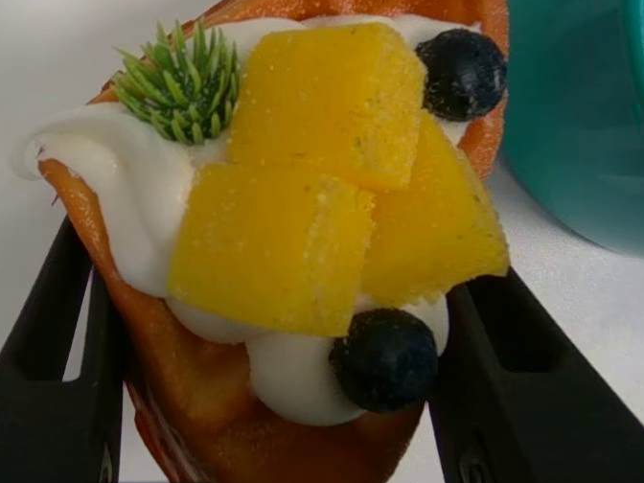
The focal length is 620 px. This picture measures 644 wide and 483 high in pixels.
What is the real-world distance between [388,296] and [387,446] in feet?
0.084

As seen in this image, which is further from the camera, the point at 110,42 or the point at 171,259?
the point at 110,42

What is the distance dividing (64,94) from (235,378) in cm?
10.0

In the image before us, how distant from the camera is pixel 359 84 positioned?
0.079 meters

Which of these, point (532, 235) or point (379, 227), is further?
point (532, 235)

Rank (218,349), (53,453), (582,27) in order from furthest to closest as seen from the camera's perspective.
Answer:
(582,27) → (218,349) → (53,453)

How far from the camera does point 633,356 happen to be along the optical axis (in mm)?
185

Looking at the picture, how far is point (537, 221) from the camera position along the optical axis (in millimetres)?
178

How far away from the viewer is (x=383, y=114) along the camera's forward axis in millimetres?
81

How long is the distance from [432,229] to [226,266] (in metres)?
0.028

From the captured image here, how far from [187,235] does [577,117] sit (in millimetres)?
80

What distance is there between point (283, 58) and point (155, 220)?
2.9 cm

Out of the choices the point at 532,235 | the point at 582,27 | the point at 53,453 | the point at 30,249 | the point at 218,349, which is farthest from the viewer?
the point at 532,235

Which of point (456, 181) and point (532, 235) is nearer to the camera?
point (456, 181)

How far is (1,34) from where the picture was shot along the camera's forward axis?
0.487 ft

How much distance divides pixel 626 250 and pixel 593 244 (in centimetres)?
1.3

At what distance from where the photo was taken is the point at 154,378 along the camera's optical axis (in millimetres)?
94

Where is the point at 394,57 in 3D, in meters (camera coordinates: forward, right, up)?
(0.081, 0.009, 0.024)

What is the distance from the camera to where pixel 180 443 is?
98mm

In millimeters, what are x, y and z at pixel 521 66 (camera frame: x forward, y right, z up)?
(141, 42, 38)

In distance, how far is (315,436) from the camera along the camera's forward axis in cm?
9.6

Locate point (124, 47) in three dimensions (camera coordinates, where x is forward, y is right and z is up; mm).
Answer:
(154, -52, 51)

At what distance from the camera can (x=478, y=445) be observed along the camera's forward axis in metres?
0.090
